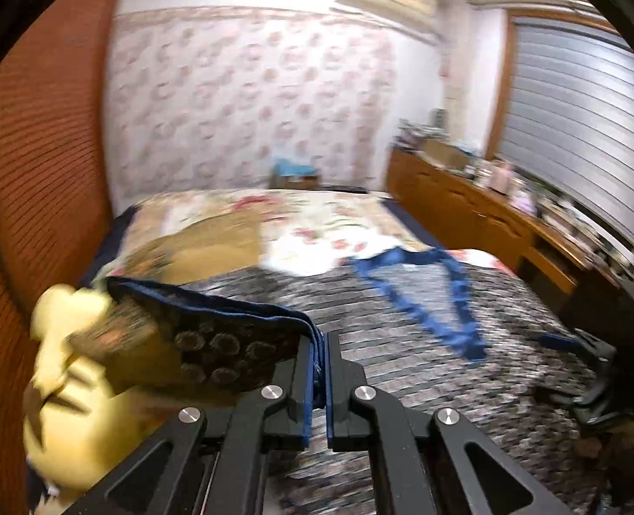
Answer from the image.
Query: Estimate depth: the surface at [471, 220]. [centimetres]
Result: 144.2 cm.
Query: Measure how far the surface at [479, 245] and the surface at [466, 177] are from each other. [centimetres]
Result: 52.2 cm.
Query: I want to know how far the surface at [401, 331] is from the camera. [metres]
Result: 0.308 m.
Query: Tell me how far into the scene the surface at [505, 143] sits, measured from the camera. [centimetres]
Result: 148.5 cm.
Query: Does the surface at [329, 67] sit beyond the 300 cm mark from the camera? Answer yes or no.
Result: No.
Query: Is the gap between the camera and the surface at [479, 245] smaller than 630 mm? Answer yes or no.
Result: No.
